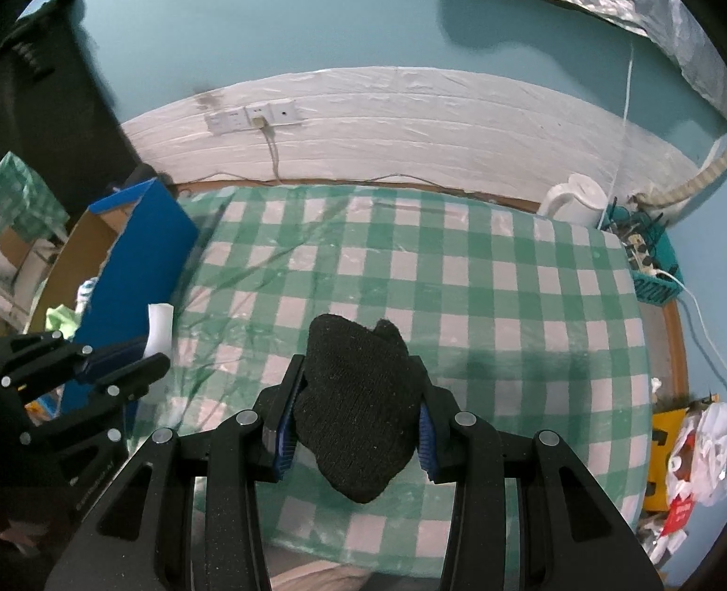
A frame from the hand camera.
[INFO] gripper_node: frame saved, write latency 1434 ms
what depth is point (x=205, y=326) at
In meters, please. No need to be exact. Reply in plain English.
It's roughly 0.29 metres from the lens.
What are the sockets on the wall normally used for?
They are used to plug in electrical devices and give them power.
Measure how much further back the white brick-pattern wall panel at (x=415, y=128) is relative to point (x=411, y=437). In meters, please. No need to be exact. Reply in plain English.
Around 0.58 metres, I think.
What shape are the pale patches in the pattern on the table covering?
Square
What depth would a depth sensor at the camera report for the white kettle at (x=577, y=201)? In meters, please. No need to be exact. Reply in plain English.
That's 0.51 metres.
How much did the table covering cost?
The photo can't show what it cost, so I can't tell.
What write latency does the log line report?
1434 ms
